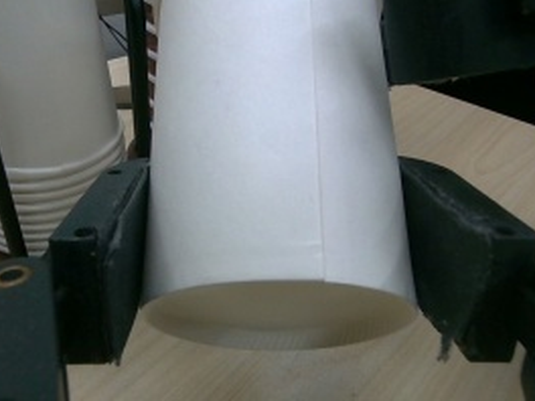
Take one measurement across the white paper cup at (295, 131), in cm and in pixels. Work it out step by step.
Real size ~ 4.8 cm
Edge pixels: (155, 131), (392, 131)
Size in the image = 392 - 155 = 237 px
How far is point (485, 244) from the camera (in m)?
0.06
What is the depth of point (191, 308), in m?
0.08
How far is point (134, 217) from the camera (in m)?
0.08
